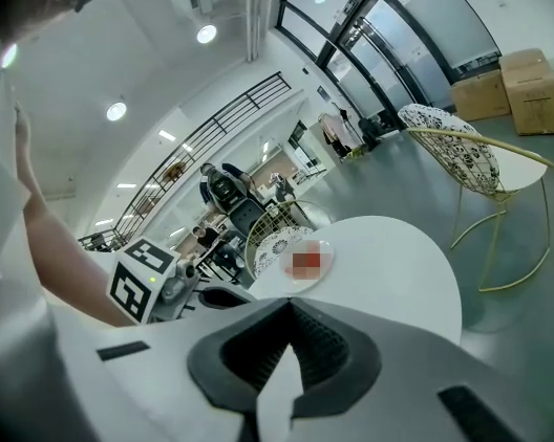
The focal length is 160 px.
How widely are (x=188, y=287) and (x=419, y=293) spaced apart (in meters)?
0.286

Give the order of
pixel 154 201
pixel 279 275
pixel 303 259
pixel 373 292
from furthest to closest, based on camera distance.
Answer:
1. pixel 154 201
2. pixel 279 275
3. pixel 303 259
4. pixel 373 292

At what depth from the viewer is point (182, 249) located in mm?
4984

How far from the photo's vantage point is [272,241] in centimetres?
97.3

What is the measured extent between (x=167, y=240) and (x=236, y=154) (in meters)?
3.622

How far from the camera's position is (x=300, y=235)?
0.920 metres

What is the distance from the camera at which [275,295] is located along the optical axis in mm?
346

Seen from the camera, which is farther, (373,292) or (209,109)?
(209,109)

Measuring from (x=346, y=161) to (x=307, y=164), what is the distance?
4.706 ft

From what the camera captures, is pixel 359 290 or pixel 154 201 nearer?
pixel 359 290

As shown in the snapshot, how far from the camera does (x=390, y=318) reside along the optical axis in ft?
0.454

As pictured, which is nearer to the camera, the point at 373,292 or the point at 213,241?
the point at 373,292

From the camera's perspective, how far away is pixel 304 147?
4.901 meters

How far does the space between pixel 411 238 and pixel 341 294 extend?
144 millimetres

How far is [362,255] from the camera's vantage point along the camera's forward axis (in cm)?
25.6

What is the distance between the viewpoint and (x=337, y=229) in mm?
386

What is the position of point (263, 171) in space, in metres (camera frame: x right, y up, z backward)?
(-0.447, 1.651, -5.148)

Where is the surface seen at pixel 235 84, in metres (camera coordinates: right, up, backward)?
(-1.340, 4.151, -3.937)

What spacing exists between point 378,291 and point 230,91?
573.7 centimetres

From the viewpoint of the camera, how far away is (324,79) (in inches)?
125.68

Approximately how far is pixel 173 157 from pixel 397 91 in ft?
19.566

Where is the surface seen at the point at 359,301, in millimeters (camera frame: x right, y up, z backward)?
(114, -113, -190)

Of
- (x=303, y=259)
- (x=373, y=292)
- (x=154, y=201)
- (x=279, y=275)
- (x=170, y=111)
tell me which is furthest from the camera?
(x=154, y=201)
